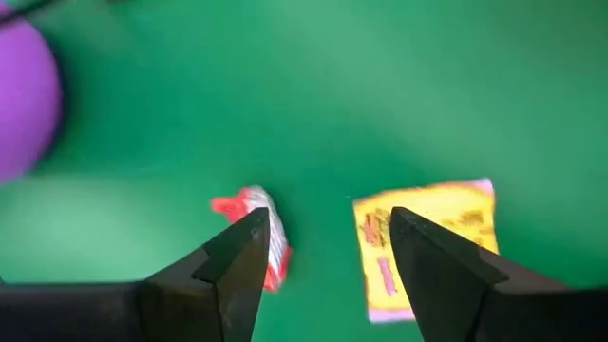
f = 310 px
Euclidean distance to the red candy at (276, 244) from fingertips = 3.6 in
the yellow candy at (445, 205) offset from gripper (L/R) = right by 2.8 in
the yellow candy at (445, 205) depth along approach from fingertips = 2.4 in
